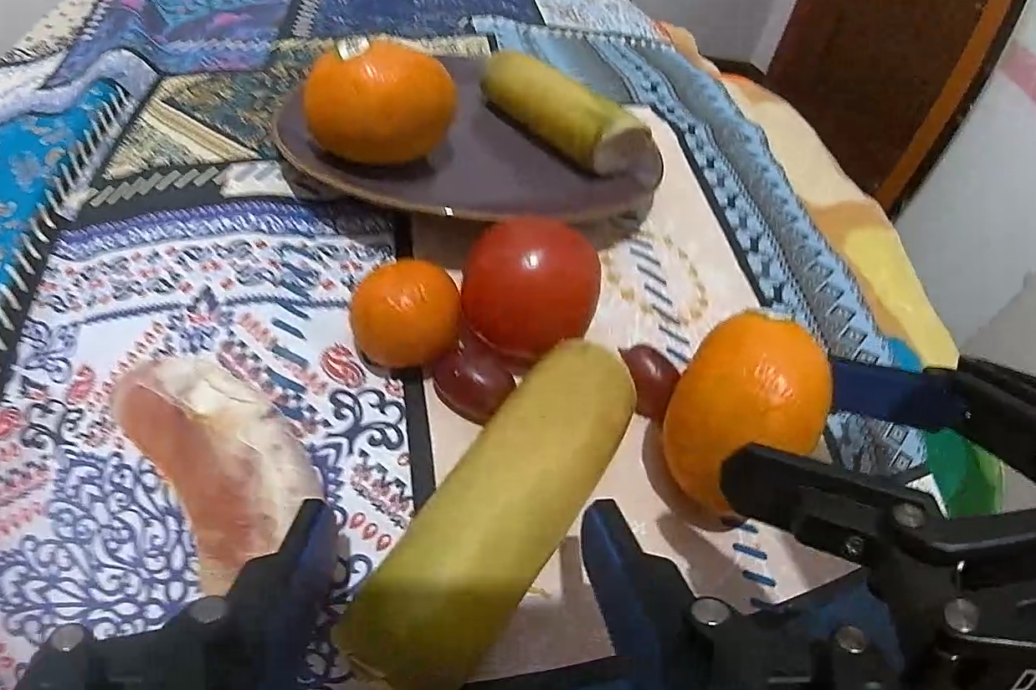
The red tomato at (530, 286) stays where it is. Does the pink peeled segment at (217, 437) need to be moved left or right to reach it?
Options: left | right
right
is the small mandarin at (404, 311) more than 2 cm across
Options: No | Yes
Yes
Against the brown plate at (510, 173), is the red tomato at (530, 286) nearer to or farther from the camera? Reply closer or farther.
Options: closer | farther
closer
